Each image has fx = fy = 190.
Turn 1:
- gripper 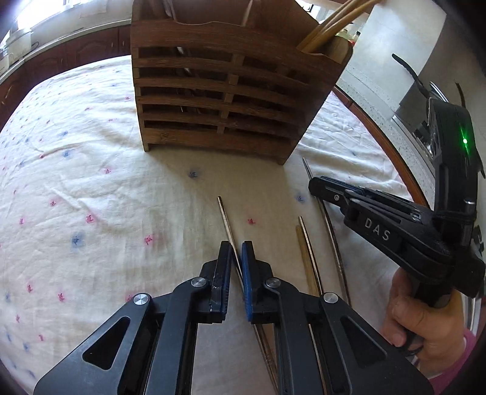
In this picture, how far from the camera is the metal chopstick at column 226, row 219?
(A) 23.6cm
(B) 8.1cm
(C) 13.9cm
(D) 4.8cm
(C) 13.9cm
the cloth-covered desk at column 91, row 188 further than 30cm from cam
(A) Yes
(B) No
(B) No
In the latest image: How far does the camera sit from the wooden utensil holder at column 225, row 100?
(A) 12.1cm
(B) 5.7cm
(A) 12.1cm
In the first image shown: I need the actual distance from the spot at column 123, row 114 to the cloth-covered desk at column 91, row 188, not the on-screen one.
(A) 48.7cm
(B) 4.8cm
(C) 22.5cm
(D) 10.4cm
(D) 10.4cm
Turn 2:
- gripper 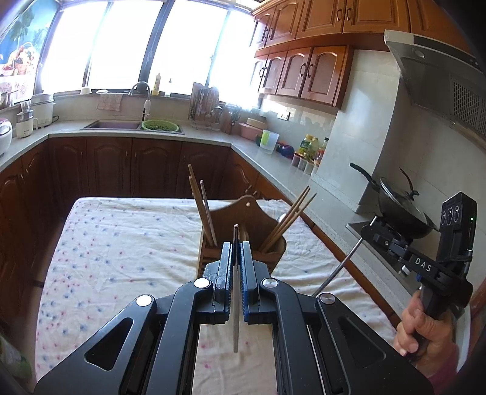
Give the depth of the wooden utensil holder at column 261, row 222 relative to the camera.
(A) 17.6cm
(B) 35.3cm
(B) 35.3cm
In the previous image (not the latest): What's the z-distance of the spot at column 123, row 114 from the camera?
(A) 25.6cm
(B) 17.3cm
(B) 17.3cm
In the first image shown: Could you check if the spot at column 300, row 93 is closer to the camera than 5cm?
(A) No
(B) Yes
(A) No
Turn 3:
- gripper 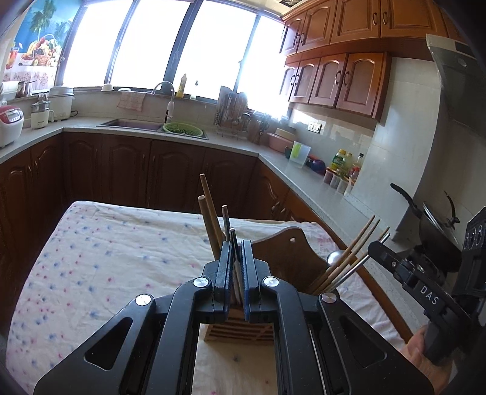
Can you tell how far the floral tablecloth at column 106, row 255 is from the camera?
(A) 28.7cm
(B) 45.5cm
(A) 28.7cm
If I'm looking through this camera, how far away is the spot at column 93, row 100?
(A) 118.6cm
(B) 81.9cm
(A) 118.6cm
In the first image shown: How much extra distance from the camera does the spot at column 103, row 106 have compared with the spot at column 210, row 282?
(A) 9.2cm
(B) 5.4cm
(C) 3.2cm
(A) 9.2cm
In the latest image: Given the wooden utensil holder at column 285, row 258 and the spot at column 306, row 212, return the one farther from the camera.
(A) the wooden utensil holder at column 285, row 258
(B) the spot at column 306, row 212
(B) the spot at column 306, row 212
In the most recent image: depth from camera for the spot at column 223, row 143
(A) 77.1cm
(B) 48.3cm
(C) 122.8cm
(C) 122.8cm
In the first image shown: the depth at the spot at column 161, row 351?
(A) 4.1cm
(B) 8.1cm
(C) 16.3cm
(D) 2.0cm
(A) 4.1cm
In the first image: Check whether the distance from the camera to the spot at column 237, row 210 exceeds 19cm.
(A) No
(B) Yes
(A) No
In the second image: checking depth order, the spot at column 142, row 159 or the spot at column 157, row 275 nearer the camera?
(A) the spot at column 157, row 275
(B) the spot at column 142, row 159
(A) the spot at column 157, row 275
